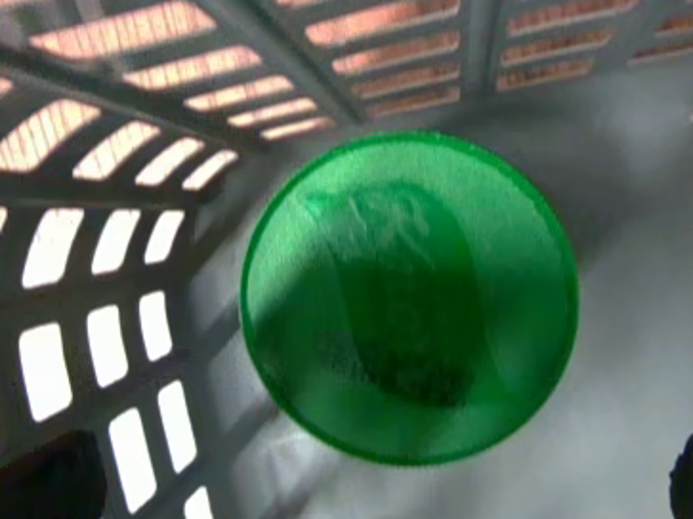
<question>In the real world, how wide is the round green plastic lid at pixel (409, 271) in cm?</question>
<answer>6.5 cm</answer>
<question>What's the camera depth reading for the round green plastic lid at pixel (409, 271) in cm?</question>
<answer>12.1 cm</answer>
